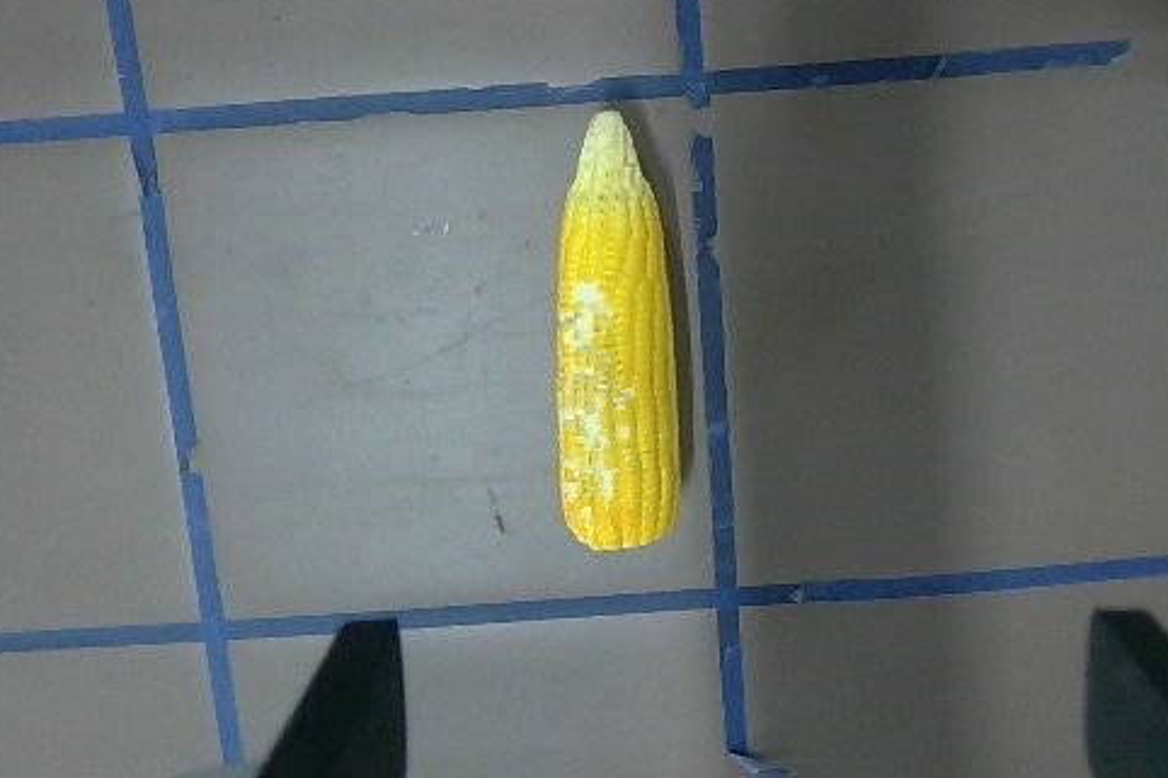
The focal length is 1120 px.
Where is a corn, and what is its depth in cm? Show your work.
Position in the image: (619, 410)
Edge pixels: (606, 112), (623, 546)
Span in pixels = √((623 − 606)² + (546 − 112)²) = 434 px
Actual span ≈ 18.5 cm
Distance from the camera = focal length × actual span ÷ span in pixels = 1120 × 18.5 ÷ 434 = 47.7 cm
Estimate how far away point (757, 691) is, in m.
0.539
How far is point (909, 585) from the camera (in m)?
0.528
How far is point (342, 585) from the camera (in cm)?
52.8
